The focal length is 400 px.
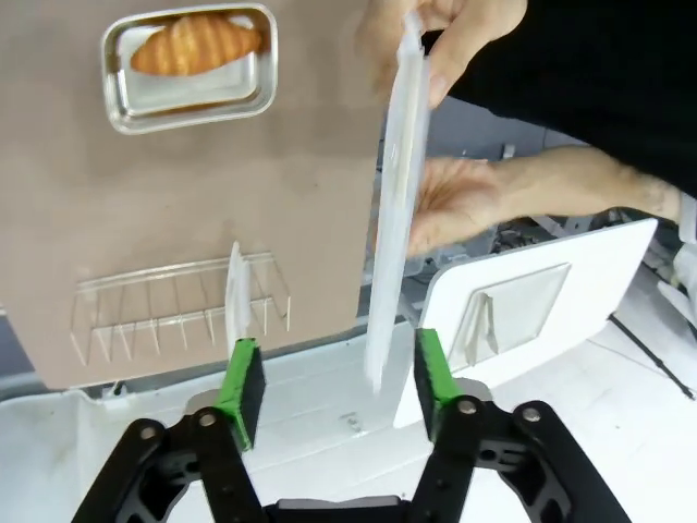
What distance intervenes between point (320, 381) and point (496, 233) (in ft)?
3.760

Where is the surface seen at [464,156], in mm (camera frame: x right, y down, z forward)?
(495, -499, 1666)

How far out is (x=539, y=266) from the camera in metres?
0.975

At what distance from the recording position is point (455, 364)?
3.423 ft

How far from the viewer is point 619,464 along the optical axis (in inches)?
63.98

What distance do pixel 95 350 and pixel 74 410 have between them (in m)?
1.415

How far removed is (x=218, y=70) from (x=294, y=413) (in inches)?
62.00

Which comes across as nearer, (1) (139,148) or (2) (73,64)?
(2) (73,64)

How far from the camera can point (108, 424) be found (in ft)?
4.795

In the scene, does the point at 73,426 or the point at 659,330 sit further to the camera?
the point at 659,330

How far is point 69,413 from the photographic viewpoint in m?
1.447

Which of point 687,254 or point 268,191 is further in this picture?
point 687,254

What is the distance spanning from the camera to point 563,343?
136.8 centimetres

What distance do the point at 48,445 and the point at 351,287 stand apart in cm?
170.3

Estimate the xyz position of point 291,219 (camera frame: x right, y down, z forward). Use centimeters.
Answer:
(-8.8, -7.0, 55.4)

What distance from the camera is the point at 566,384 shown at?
2038 millimetres

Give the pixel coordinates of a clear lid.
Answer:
(395,196)

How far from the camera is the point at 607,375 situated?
209.0 centimetres
